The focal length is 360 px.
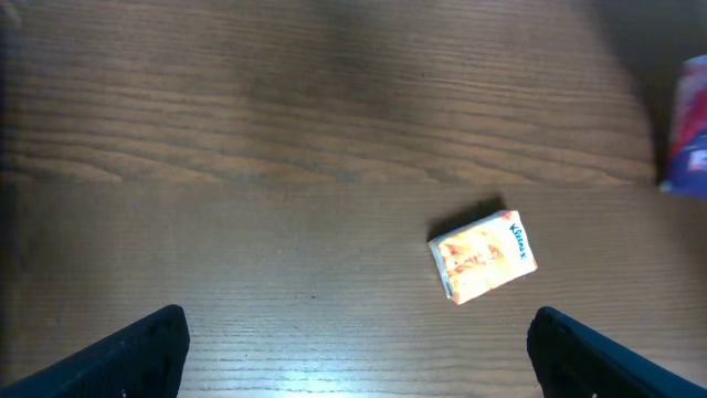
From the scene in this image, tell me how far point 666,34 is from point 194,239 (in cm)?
49.2

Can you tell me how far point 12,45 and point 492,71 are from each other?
1.279 ft

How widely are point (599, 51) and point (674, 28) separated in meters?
0.094

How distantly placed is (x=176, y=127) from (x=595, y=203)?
0.376 meters

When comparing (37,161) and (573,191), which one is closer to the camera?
(37,161)

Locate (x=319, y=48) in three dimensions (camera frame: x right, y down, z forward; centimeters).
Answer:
(-3.2, -13.0, 30.6)

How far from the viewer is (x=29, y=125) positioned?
0.876ft

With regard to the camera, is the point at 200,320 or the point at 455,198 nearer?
the point at 200,320

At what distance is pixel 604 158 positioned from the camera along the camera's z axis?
339 millimetres

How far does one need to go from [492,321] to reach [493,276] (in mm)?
50

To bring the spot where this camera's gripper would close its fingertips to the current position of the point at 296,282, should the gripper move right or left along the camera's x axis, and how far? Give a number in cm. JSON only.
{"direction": "left", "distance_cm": 4.7}

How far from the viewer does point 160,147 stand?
0.280 m

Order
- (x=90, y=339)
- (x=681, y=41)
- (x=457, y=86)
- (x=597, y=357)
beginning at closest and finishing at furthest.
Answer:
(x=597, y=357)
(x=90, y=339)
(x=457, y=86)
(x=681, y=41)

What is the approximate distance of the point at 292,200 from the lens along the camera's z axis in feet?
0.957

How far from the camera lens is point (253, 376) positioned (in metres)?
0.276

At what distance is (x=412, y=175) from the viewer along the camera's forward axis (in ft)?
1.013

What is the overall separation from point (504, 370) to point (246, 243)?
0.243 meters

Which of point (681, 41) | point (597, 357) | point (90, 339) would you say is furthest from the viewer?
point (681, 41)

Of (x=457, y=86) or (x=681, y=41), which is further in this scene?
(x=681, y=41)

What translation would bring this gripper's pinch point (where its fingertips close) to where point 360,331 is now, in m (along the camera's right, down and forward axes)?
(0.004, 0.072, 0.196)

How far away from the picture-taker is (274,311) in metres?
0.282

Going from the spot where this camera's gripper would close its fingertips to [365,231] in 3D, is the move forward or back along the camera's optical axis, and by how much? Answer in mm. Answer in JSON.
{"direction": "forward", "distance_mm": 203}

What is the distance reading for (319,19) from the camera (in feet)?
1.010

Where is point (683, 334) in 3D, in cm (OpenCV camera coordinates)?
(30.9, 12.7, 33.7)

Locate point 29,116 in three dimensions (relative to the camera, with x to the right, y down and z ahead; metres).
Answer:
(-0.247, -0.063, 0.268)

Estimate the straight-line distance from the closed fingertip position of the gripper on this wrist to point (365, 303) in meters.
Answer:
0.205

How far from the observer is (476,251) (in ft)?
0.931
